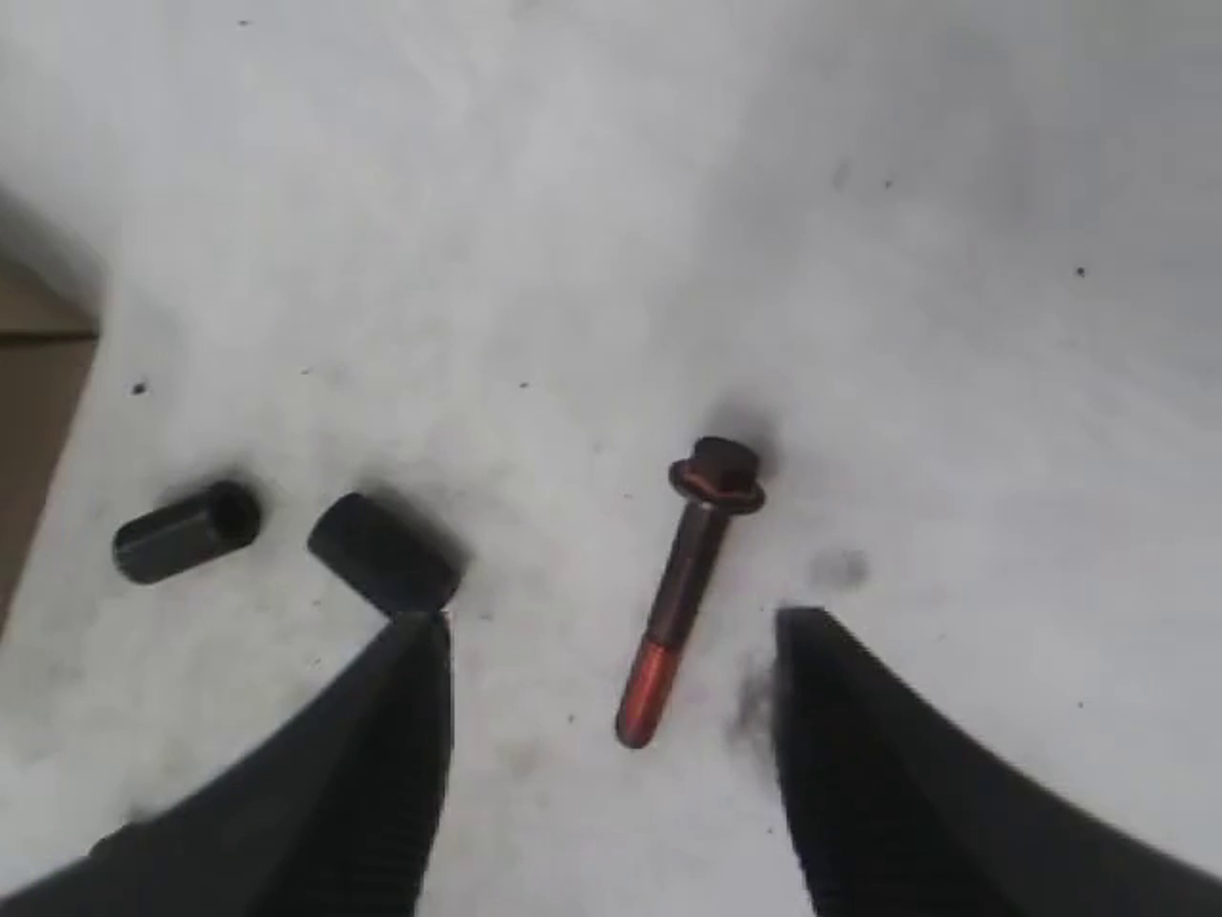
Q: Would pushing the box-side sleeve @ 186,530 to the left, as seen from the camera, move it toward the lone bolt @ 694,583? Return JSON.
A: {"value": "no"}
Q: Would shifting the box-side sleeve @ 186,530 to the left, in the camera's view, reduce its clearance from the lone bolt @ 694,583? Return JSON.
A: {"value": "no"}
